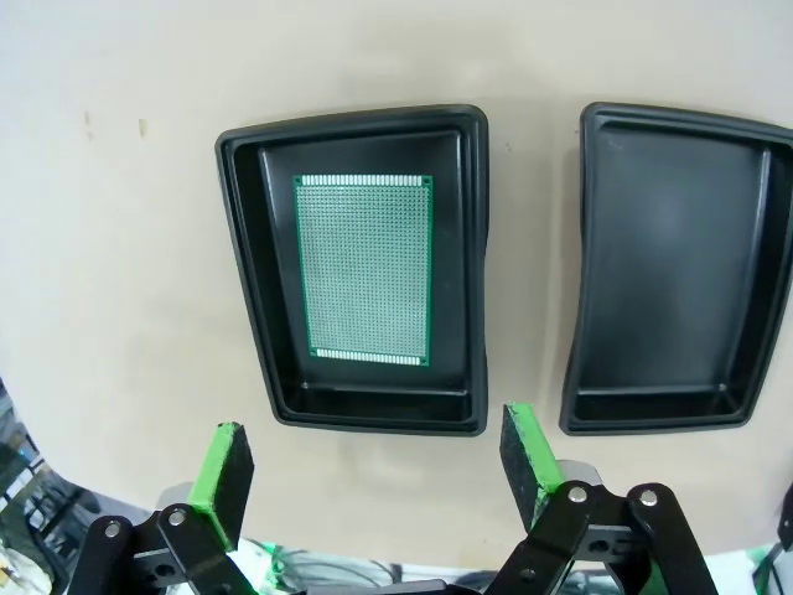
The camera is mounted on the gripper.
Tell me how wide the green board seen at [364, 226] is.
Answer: It's about 0.08 m across.
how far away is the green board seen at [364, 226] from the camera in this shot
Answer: 0.25 m, roughly.
